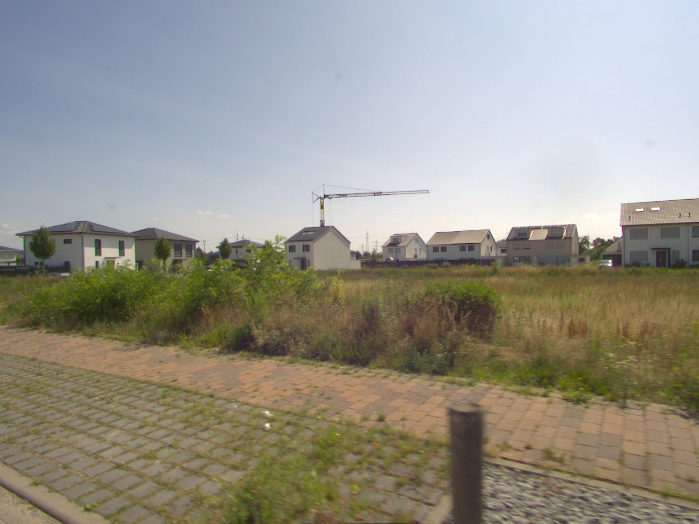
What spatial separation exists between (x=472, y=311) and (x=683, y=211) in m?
63.4

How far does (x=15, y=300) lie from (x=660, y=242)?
64.0 metres

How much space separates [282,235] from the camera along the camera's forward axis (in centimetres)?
964

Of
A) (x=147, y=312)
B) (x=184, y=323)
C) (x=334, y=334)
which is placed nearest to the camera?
(x=334, y=334)

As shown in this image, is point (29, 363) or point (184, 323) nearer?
point (29, 363)

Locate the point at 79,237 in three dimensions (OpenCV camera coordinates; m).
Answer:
(-37.40, -3.20, 62.17)

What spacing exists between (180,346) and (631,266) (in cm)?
6139

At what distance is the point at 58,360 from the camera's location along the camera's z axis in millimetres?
7080

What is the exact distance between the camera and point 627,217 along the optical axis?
56374 mm

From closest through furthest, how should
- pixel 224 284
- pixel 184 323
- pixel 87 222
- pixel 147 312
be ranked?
1. pixel 184 323
2. pixel 224 284
3. pixel 147 312
4. pixel 87 222

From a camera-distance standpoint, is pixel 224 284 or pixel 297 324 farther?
pixel 224 284

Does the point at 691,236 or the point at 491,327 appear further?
the point at 691,236

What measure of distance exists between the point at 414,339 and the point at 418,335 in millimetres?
622

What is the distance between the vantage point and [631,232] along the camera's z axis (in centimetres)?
5492

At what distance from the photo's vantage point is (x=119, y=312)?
1067 centimetres

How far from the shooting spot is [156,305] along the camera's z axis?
978cm

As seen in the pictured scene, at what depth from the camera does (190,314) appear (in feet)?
27.9

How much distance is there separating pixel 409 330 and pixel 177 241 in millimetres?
80006

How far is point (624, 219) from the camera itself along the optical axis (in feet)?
185

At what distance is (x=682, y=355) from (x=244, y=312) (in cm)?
724

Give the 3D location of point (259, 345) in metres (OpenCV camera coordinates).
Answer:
(-1.39, 1.25, 6.73)

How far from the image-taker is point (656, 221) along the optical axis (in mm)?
53552

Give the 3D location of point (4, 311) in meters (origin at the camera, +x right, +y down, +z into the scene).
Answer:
(-9.85, 1.39, 12.92)
